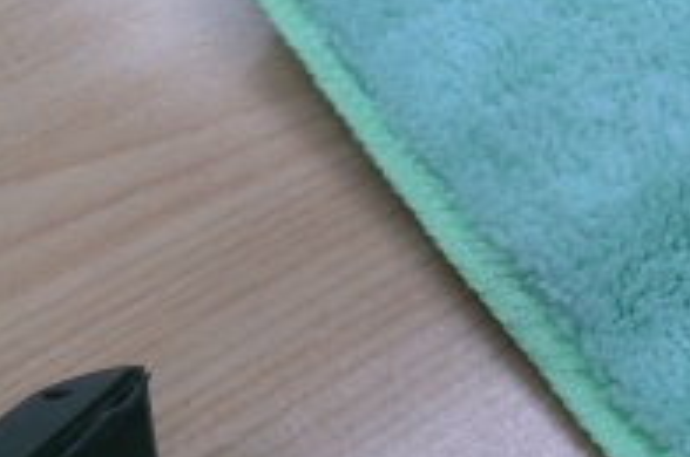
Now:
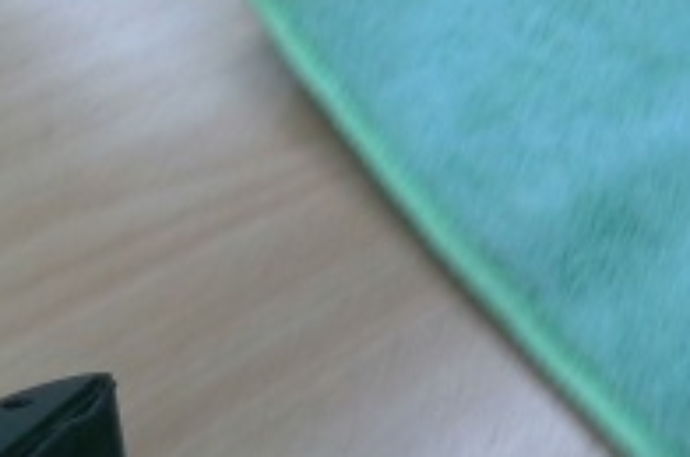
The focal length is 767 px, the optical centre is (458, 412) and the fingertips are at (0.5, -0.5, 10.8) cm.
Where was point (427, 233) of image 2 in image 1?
[438, 232]
